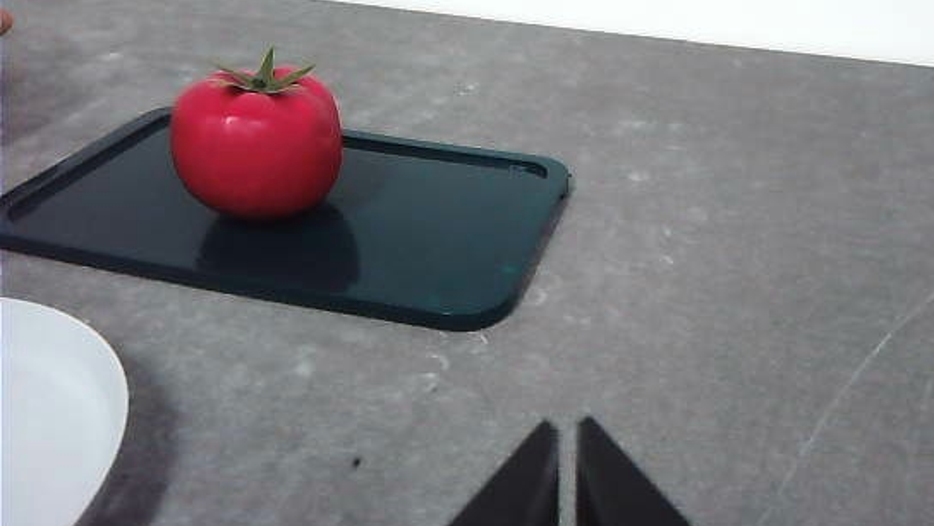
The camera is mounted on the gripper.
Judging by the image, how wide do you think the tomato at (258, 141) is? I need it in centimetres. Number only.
7.8
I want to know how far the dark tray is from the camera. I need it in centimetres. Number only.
38.8
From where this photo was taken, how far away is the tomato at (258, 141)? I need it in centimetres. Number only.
35.2
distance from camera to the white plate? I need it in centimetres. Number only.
28.1
